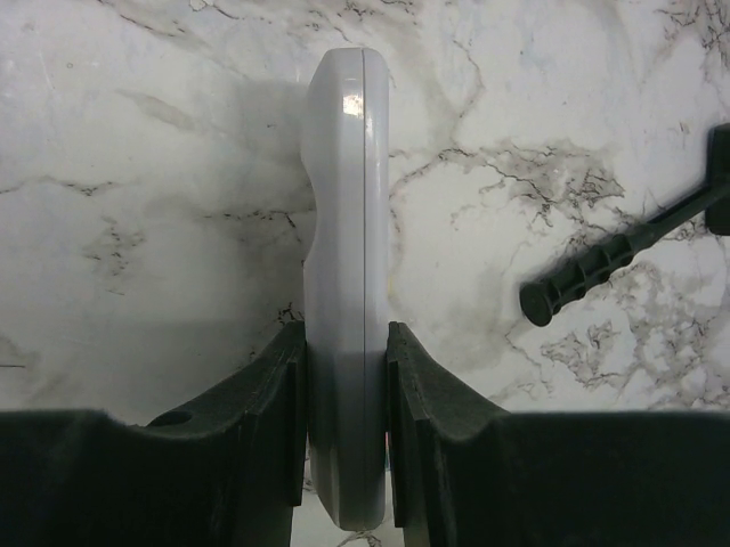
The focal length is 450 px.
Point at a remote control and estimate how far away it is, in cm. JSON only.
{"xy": [346, 228], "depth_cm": 10.6}
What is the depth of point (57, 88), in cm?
11.3
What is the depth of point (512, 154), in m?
0.20
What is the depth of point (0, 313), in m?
0.12
